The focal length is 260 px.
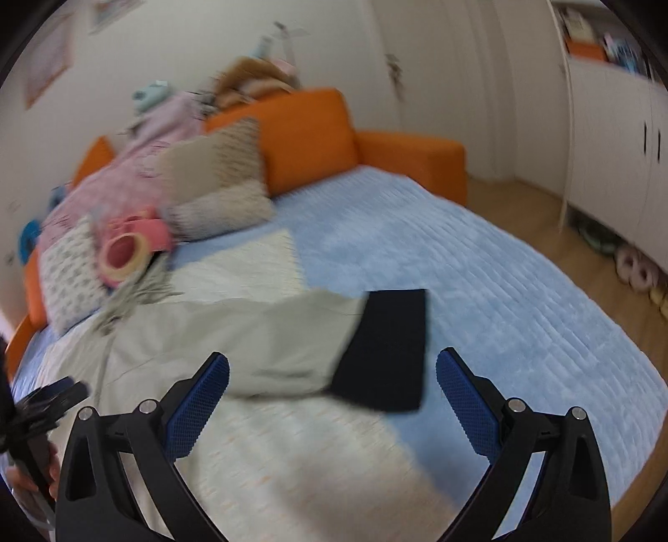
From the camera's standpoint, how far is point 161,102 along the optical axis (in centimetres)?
71.0

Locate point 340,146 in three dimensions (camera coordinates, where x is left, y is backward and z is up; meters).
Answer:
(-0.025, -0.859, 0.485)

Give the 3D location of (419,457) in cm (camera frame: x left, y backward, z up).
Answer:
(-7.9, -18.4, -16.7)

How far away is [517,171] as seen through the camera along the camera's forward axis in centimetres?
160.9

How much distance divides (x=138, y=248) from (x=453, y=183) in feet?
3.171

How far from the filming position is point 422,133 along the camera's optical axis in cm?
133.8

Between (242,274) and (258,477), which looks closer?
(258,477)

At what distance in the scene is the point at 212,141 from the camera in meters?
0.635

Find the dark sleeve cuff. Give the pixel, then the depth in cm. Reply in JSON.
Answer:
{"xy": [386, 348], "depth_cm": 27.1}

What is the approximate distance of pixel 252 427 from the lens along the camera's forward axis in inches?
9.43

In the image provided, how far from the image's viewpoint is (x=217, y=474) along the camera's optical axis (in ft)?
0.637

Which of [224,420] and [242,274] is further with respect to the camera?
[242,274]

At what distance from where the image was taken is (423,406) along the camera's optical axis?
0.224 m

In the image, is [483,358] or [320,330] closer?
[483,358]

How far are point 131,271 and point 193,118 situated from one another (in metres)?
0.651

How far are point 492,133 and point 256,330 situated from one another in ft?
6.721

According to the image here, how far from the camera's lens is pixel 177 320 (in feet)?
1.318

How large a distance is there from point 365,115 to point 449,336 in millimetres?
1272
